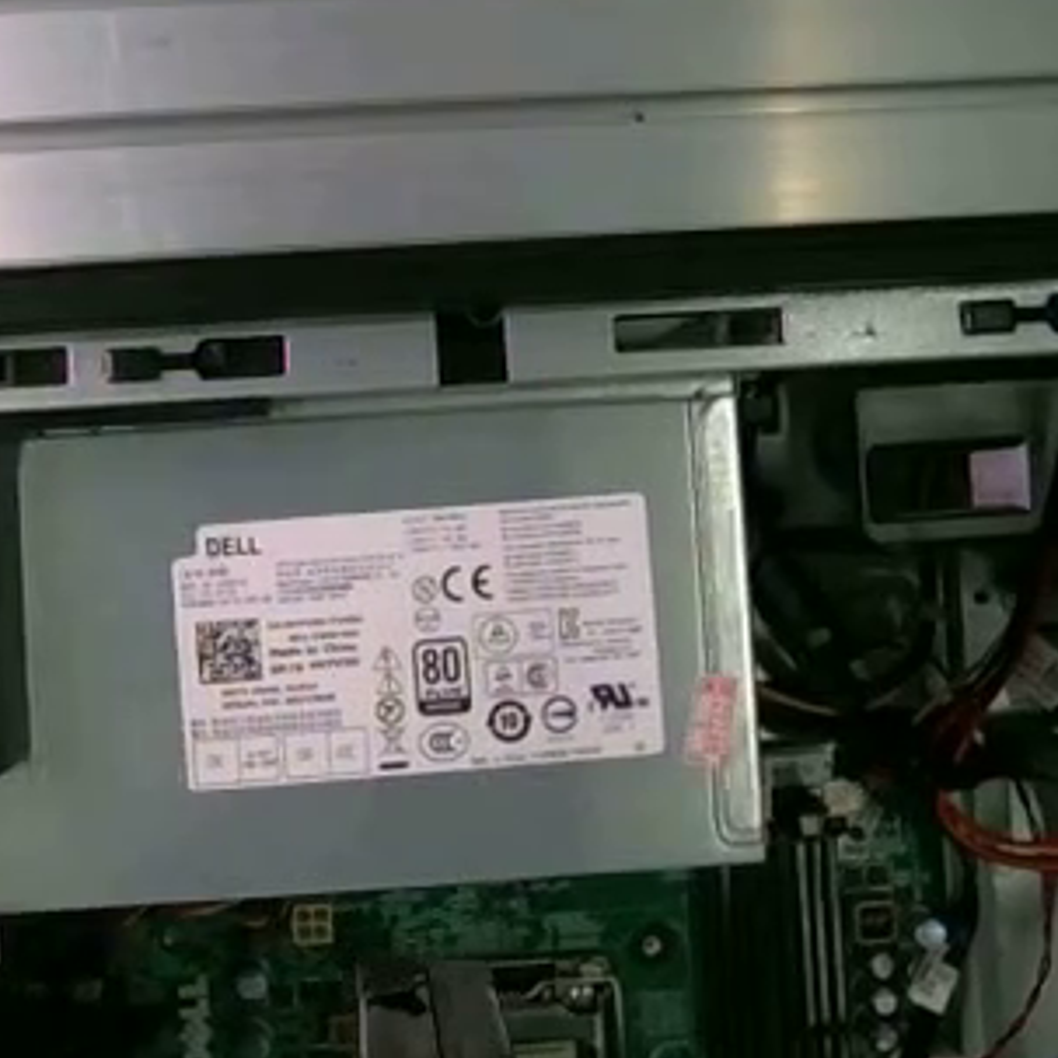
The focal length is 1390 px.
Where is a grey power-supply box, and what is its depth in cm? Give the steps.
Location: (420, 644)
Endpoints: (29, 669), (747, 620)
Span in pixels = √((747 − 29)² + (669 − 620)²) = 720 px
Physical span ≈ 11.6 cm
Distance from the camera = focal length × physical span ÷ span in pixels = 1390 × 11.6 ÷ 720 = 22.4 cm
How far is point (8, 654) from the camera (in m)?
0.22
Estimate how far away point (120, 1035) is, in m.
0.34
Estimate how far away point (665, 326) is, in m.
0.22
